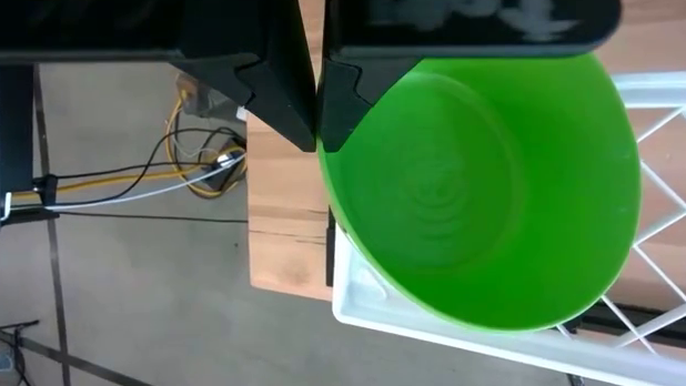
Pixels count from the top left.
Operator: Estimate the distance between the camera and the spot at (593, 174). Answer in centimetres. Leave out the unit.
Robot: 13.4
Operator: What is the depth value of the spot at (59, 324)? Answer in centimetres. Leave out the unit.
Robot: 210.2
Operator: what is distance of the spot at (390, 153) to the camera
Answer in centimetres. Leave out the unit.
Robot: 14.9
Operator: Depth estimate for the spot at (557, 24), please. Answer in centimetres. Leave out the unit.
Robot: 3.3
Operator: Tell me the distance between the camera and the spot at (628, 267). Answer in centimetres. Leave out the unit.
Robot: 28.1
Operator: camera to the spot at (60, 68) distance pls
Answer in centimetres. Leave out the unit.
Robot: 182.8
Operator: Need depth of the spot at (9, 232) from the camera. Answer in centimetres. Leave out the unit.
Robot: 220.4
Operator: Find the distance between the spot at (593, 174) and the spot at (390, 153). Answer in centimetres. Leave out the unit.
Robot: 7.6
